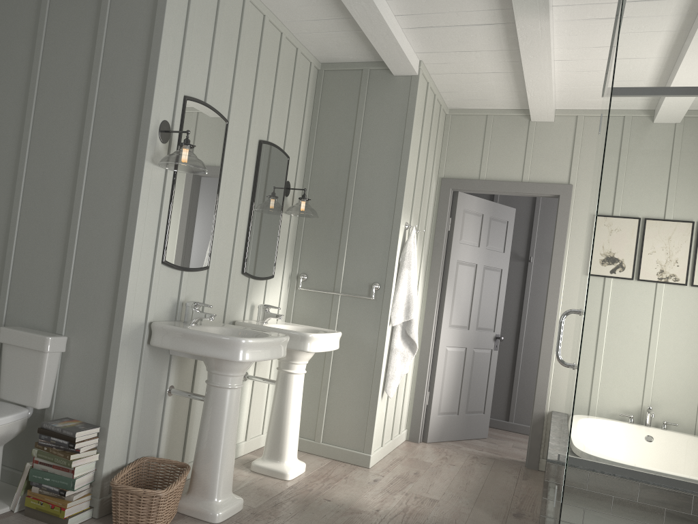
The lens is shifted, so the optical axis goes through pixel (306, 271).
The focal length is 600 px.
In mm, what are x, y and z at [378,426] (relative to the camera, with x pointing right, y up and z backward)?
(498, -1074, -4188)

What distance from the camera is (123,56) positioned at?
2864 millimetres

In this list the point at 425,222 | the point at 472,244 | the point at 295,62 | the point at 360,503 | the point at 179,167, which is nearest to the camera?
the point at 179,167

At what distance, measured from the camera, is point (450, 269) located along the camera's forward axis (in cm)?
501

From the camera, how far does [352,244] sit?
4218 mm

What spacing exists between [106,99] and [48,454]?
1648mm

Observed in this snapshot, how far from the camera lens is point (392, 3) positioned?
3.35 m

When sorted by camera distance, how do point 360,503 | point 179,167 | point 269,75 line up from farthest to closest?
point 269,75, point 360,503, point 179,167

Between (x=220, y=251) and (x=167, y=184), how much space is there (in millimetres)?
643

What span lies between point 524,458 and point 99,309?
12.1 feet

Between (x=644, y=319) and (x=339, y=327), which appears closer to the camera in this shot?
(x=644, y=319)

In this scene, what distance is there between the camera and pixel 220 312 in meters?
3.53

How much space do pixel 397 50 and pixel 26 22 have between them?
2.11m

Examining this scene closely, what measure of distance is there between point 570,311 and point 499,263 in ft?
10.5

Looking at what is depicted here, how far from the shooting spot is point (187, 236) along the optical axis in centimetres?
311

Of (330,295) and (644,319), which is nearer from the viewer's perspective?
(644,319)

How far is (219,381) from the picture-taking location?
2.93 m

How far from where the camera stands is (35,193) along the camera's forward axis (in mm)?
3024

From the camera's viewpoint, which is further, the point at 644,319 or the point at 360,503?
the point at 360,503

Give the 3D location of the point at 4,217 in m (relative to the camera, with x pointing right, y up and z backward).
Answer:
(-1.55, 0.28, -3.10)

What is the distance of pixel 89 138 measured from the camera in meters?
2.90

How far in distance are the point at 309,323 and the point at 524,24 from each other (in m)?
2.31

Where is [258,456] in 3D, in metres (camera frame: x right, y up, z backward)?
(-0.33, -1.23, -4.01)
